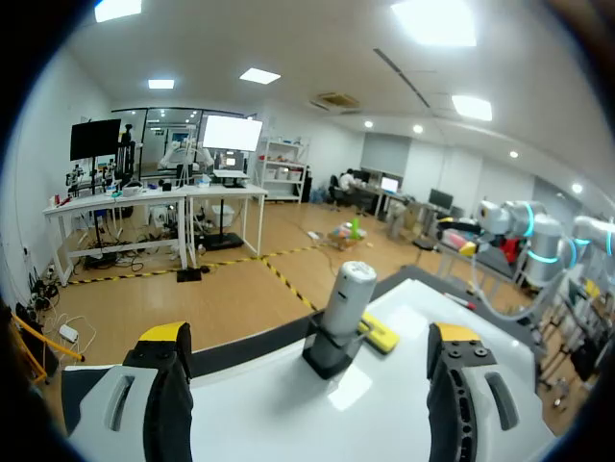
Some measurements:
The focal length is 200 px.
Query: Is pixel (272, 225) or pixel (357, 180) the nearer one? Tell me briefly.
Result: Between pixel (272, 225) and pixel (357, 180), the one more in the foreground is pixel (272, 225).
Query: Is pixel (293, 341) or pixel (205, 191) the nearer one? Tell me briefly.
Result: Between pixel (293, 341) and pixel (205, 191), the one more in the foreground is pixel (293, 341).
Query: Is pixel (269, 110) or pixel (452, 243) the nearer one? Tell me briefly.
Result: Between pixel (269, 110) and pixel (452, 243), the one more in the foreground is pixel (452, 243).
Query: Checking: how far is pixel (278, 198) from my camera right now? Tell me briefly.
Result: Relative to the camera, pixel (278, 198) sits at a depth of 4.72 m.
